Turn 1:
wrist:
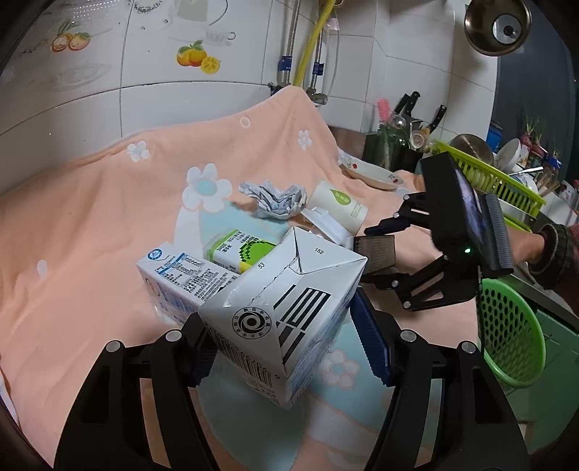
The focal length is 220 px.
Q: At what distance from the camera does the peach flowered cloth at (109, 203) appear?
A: approximately 22.9 cm
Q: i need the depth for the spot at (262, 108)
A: approximately 42.9 cm
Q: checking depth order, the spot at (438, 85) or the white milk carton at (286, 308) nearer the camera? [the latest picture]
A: the white milk carton at (286, 308)
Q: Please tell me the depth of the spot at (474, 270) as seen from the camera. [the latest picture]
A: approximately 14.2 cm
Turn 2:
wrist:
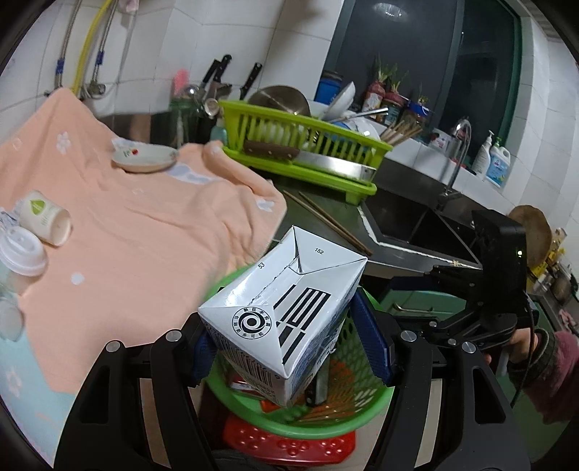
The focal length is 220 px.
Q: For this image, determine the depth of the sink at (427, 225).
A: approximately 80.5 cm
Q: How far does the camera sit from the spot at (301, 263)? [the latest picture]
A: approximately 9.2 cm
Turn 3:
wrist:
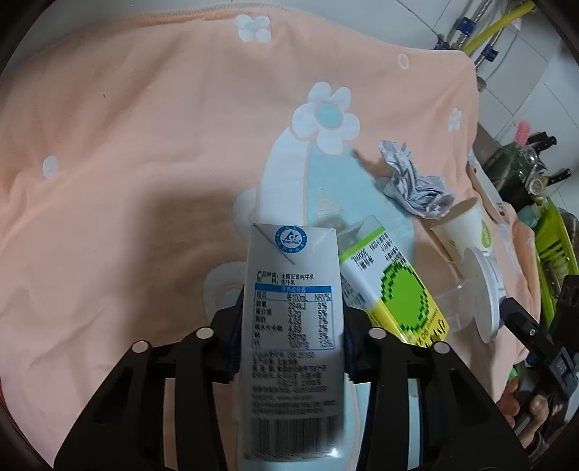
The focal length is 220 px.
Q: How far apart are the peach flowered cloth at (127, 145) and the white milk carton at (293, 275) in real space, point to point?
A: approximately 17.7 cm
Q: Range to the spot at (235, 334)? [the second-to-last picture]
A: approximately 6.9 cm
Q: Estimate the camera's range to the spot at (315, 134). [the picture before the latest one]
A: approximately 46.0 cm
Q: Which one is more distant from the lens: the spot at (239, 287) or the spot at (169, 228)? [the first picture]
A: the spot at (169, 228)
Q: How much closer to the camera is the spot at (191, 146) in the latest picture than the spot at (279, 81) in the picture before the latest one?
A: 47.0 cm
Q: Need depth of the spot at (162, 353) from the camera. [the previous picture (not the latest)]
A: approximately 6.1 cm
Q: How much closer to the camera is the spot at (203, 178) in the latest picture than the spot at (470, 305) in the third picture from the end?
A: 5.9 cm
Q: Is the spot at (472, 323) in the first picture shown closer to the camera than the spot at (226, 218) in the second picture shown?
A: yes
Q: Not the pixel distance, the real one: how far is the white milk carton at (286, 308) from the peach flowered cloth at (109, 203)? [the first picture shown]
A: approximately 30.0 cm
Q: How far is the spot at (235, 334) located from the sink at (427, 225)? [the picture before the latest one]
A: approximately 94.2 cm
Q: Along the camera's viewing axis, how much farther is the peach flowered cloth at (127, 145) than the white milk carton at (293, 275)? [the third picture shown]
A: approximately 4.8 cm
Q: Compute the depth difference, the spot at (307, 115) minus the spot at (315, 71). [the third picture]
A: approximately 4.0 cm
